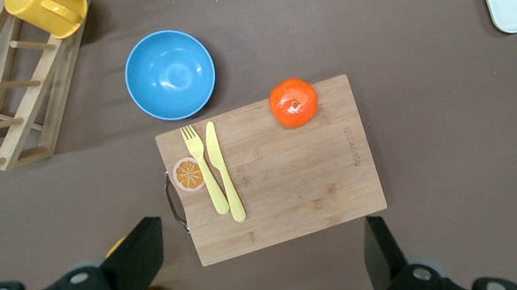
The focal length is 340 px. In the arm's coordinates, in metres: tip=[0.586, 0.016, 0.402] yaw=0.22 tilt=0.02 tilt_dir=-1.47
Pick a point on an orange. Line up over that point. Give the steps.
Orange: at (294, 100)
Where the gripper would land: (279, 112)
Error right in the picture ≈ 0.021 m
Error up in the picture ≈ 0.019 m
Picture right, in the arm's axes = (cos(yaw), sin(yaw)) = (cos(0.22), sin(0.22)) = (0.976, 0.218)
Picture up, in the arm's axes = (-sin(yaw), cos(yaw)) = (-0.218, 0.976)
Move = error right × picture right + error up × picture up = 0.021 × (0.976, 0.218) + 0.019 × (-0.218, 0.976) = (0.016, 0.023) m
Target = tip + move = (0.586, 0.016) + (0.016, 0.023) = (0.602, 0.039) m
Distance to move = √(0.016² + 0.023²) = 0.028 m
Lined up already (within 0.02 m)? 0.028 ≥ 0.02, so no
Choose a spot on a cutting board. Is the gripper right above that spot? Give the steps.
Cutting board: at (305, 179)
Where the gripper would land: (279, 112)
Error right in the picture ≈ 0.039 m
Error up in the picture ≈ -0.120 m
Picture right, in the arm's axes = (cos(yaw), sin(yaw)) = (cos(0.22), sin(0.22)) = (0.976, 0.218)
Picture up, in the arm's axes = (-sin(yaw), cos(yaw)) = (-0.218, 0.976)
Move = error right × picture right + error up × picture up = 0.039 × (0.976, 0.218) + (-0.120) × (-0.218, 0.976) = (0.064, -0.109) m
Target = tip + move = (0.586, 0.016) + (0.064, -0.109) = (0.650, -0.093) m
Distance to move = √(0.064² + (-0.109)²) = 0.126 m
Lined up (within 0.02 m)? 0.126 ≥ 0.02, so no
